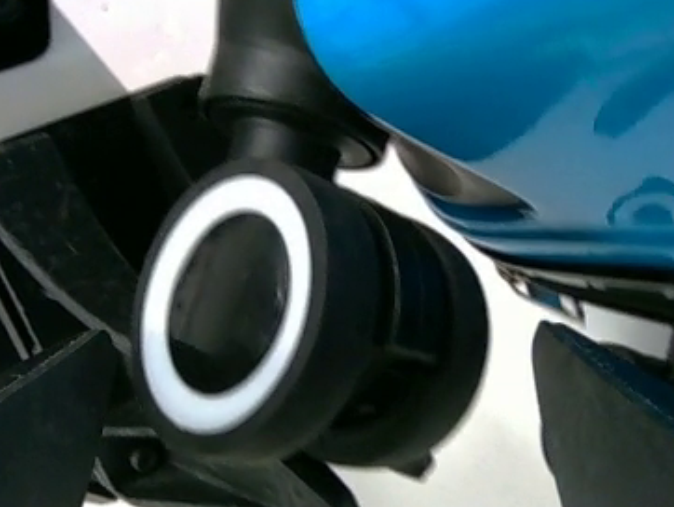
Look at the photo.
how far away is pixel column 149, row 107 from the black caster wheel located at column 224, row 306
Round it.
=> 9 centimeters
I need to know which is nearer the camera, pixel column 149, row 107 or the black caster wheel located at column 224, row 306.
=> the black caster wheel located at column 224, row 306
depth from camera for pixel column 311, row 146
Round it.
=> 16 centimeters
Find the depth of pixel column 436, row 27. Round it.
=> 11 centimeters
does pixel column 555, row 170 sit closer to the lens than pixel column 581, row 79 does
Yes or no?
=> no
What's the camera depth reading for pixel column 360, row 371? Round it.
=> 13 centimeters
